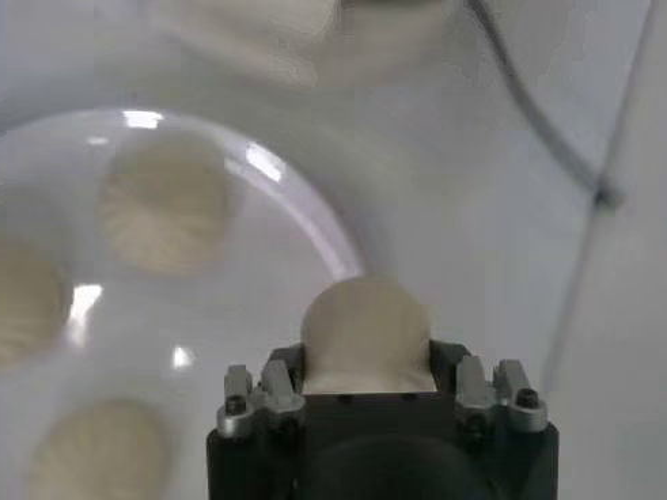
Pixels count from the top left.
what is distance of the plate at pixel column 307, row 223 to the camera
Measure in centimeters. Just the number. 32.7
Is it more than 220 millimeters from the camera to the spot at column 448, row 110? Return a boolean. True
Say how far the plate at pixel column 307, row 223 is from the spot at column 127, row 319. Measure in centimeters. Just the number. 14.3
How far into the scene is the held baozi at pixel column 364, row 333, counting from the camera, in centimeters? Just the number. 22.0
